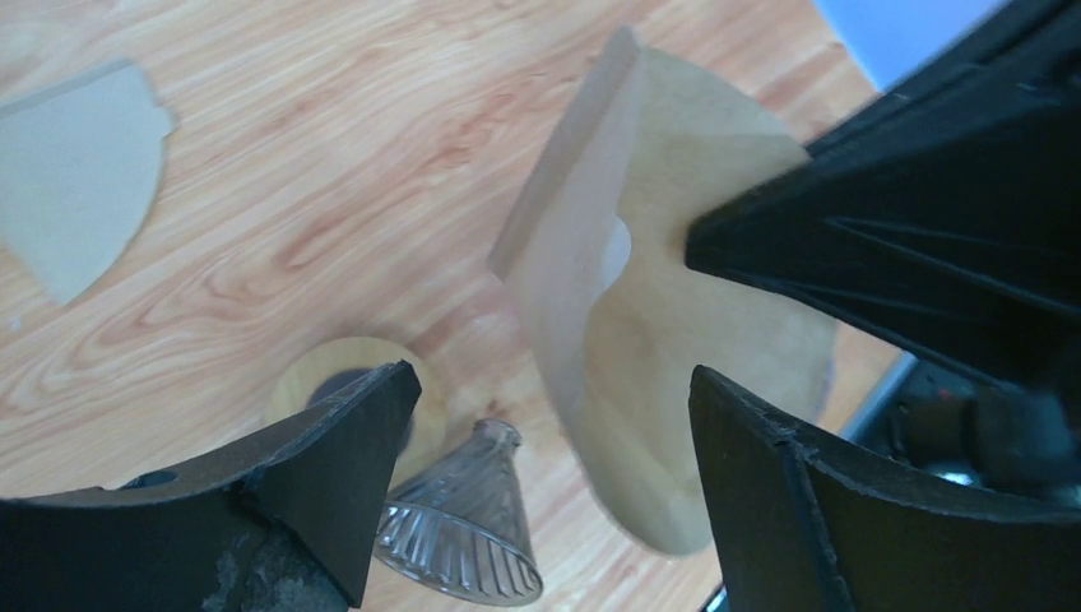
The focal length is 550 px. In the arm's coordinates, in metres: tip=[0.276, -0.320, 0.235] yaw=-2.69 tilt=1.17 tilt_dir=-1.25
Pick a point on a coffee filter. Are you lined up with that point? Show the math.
Coffee filter: at (650, 370)
Where the gripper would land if lowered vertically: (450, 418)
Gap right in the picture ≈ 0.025 m
Gap up in the picture ≈ 0.001 m
Picture right, in the arm's axes = (cos(yaw), sin(yaw)) = (cos(-2.69), sin(-2.69)) = (-0.900, -0.436)
Picture up, in the arm's axes = (-sin(yaw), cos(yaw)) = (0.436, -0.900)
Move = gap right * picture right + gap up * picture up = 0.025 * (-0.900, -0.436) + 0.001 * (0.436, -0.900) = (-0.022, -0.012) m
Target = tip + move = (0.276, -0.320) + (-0.022, -0.012) = (0.254, -0.332) m
Distance to move = sqrt((-0.022)^2 + (-0.012)^2) = 0.025 m
Lined up (within 0.02 m)? 0.025 >= 0.02, so no
